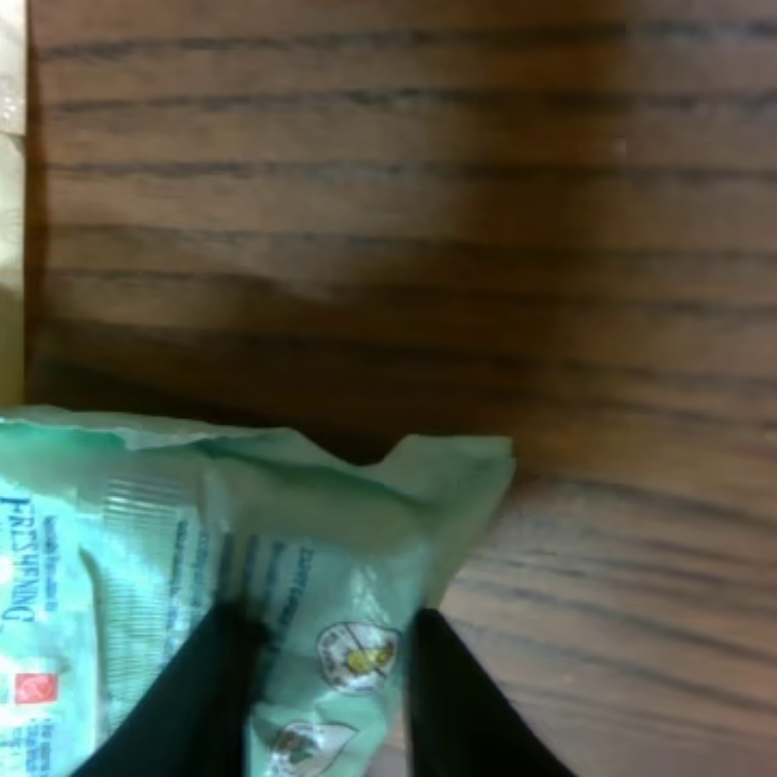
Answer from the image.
**Question:** How far to the side of the end effector does the teal packet at (102, 519) lie?
[1] 1.1 in left
[2] 1.1 in right
**Answer:** [1] 1.1 in left

**Question:** Robot, how far up or down in your own frame do you need to shift to line up with the teal packet at (102, 519)?
[1] 0.9 in down
[2] 0.9 in up
**Answer:** [2] 0.9 in up

**Question:** Quick one: depth of the teal packet at (102, 519)?
[1] 1.6 in
[2] 6.9 in
[3] 0.8 in
[4] 3.3 in
**Answer:** [4] 3.3 in

